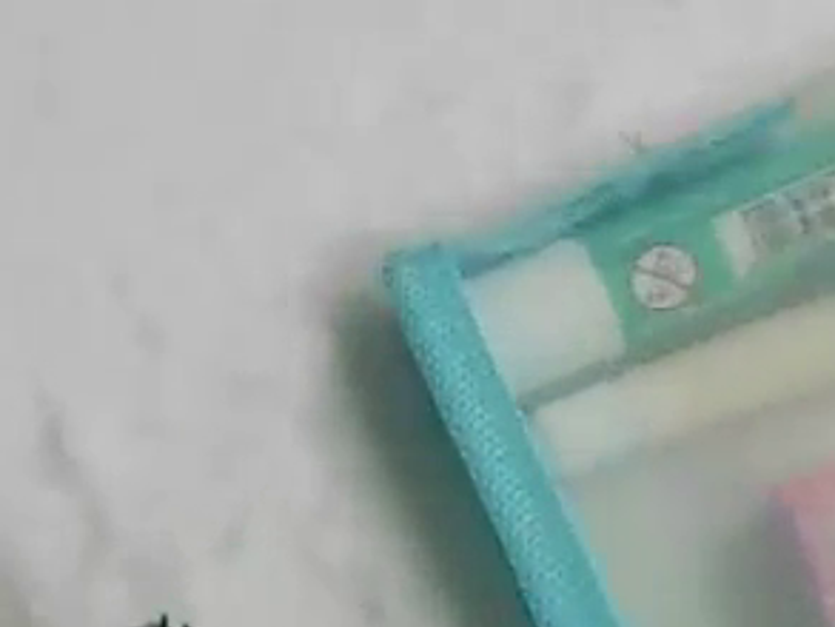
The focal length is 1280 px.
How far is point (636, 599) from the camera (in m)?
0.181
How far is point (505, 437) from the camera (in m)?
0.175
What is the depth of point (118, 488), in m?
0.207
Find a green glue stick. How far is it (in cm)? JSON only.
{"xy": [702, 257], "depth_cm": 18.9}
